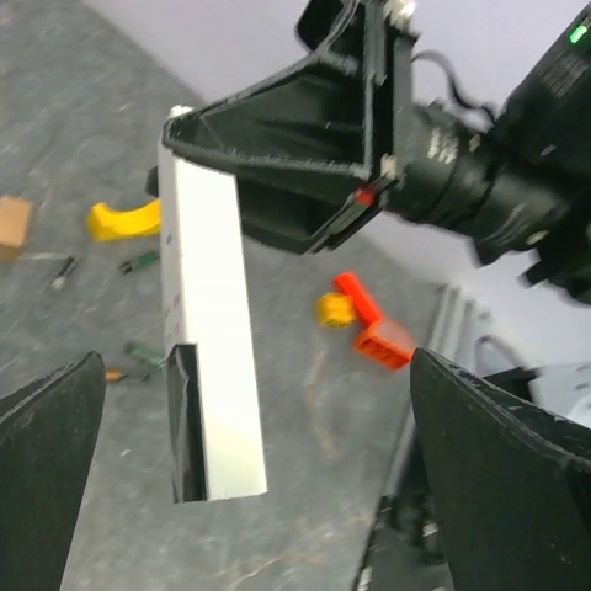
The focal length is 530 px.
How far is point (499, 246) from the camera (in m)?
0.283
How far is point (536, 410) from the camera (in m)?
0.102
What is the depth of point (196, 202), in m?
0.201
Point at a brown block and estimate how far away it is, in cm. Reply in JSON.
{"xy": [10, 228], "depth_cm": 43.9}
